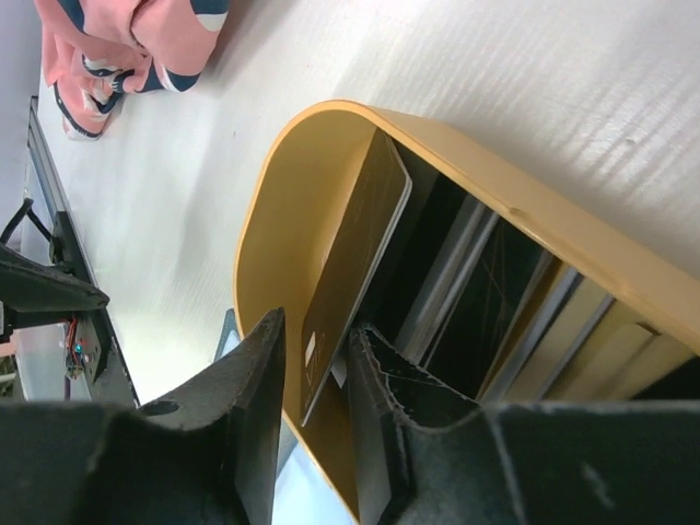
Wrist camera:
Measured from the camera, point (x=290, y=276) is 7.3 inches away.
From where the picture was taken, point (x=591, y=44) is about 4.9 inches away.
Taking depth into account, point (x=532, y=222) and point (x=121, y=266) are 15.2 inches apart.
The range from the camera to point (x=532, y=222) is 3.6 inches.
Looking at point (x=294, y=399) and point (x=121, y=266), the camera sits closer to point (x=294, y=399).
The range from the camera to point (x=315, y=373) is 6.6 inches.
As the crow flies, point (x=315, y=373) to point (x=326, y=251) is 1.9 inches.
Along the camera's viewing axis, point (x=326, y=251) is 7.4 inches out.
